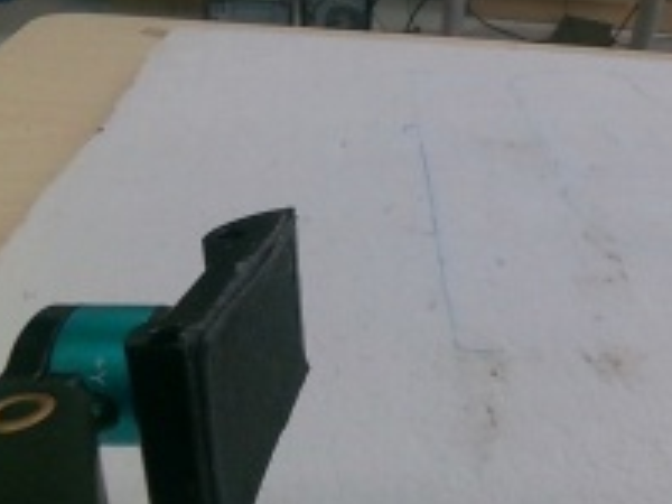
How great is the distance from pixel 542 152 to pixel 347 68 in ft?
0.43

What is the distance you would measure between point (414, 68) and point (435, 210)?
15.5 cm

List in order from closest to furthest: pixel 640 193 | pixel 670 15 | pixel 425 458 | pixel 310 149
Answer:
pixel 425 458 < pixel 640 193 < pixel 310 149 < pixel 670 15

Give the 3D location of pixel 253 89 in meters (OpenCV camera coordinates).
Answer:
(-0.040, -0.083, 0.379)

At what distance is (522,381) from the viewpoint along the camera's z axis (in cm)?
20.7

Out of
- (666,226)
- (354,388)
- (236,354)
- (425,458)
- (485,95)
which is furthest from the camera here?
(485,95)

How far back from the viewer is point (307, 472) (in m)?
0.18

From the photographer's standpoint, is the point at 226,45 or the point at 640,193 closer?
the point at 640,193

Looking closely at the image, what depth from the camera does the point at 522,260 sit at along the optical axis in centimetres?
25.6

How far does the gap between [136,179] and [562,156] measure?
18.4 cm

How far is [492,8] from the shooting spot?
2.51 metres

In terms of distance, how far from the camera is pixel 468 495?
176mm

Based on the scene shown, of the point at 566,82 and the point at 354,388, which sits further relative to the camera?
the point at 566,82

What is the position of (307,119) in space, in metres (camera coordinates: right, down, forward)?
(-0.012, -0.063, 0.350)

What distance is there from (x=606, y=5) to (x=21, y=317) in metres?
2.59

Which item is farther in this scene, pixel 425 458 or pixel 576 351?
pixel 576 351

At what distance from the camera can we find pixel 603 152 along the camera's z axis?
0.33m

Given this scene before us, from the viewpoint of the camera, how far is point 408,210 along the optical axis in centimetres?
28.4

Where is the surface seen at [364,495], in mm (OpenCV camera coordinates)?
(7, 58, 177)

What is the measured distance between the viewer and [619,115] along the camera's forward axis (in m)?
0.37

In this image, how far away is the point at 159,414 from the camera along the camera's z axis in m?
0.07

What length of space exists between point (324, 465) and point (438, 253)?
10.0 centimetres
